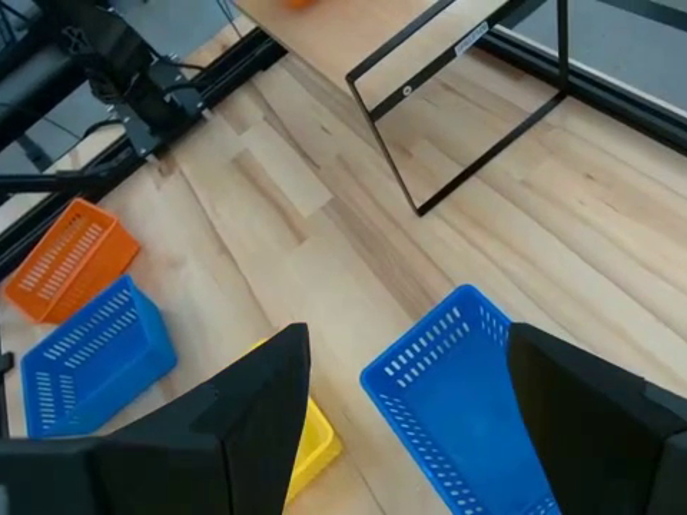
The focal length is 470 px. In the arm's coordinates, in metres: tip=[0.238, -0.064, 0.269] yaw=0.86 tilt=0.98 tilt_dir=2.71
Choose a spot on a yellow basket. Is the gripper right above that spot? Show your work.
Yellow basket: pixel (312, 457)
Where the gripper would land: (530, 483)
Offset right in the picture ≈ -0.148 m
Offset up in the picture ≈ 0.017 m
Picture right, in the arm's axes = (cos(yaw), sin(yaw)) = (cos(0.86), sin(0.86)) = (0.652, 0.758)
Picture up, in the arm's axes = (-sin(yaw), cos(yaw)) = (-0.758, 0.652)
Move = offset right × picture right + offset up × picture up = -0.148 × (0.652, 0.758) + 0.017 × (-0.758, 0.652) = (-0.109, -0.101) m
New position = tip + move = (0.238, -0.064) + (-0.109, -0.101) = (0.129, -0.165) m
Distance to move = √((-0.109)² + (-0.101)²) = 0.149 m
Lined up (within 0.02 m)? 0.149 ≥ 0.02, so no
